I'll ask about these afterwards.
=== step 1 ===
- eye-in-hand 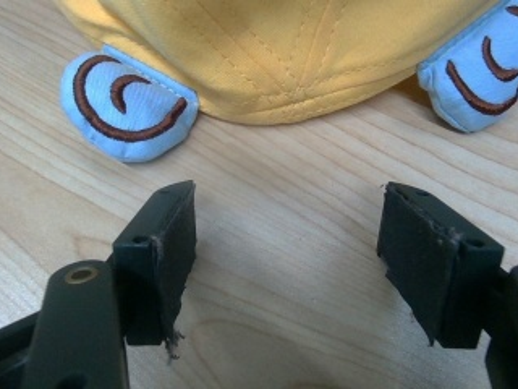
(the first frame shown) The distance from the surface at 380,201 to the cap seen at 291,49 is 57 millimetres.
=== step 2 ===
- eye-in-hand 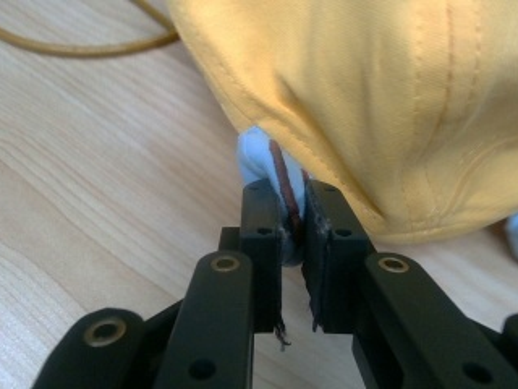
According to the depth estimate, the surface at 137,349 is 54 millimetres from the camera.
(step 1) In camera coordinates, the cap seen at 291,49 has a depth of 107 millimetres.
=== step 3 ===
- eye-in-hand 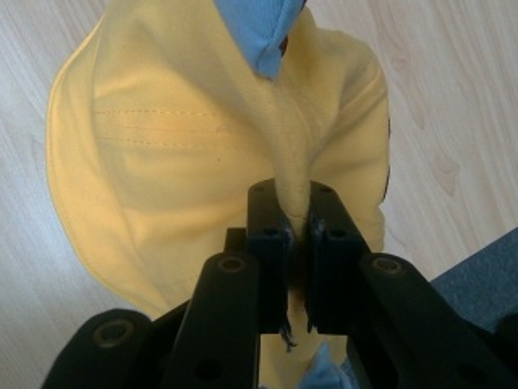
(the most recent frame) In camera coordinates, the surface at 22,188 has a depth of 235 millimetres.
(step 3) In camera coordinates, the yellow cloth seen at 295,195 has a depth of 92 millimetres.
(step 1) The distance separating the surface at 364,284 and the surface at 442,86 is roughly 70 millimetres.
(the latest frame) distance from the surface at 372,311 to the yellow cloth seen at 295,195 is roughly 37 millimetres
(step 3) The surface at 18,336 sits 241 millimetres from the camera.
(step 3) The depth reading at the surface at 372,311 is 65 millimetres.
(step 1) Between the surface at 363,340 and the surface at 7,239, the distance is 113 millimetres.
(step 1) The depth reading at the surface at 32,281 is 104 millimetres.
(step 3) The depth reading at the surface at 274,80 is 90 millimetres.
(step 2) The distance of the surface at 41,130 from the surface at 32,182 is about 28 millimetres.
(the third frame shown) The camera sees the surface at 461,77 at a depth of 315 millimetres.
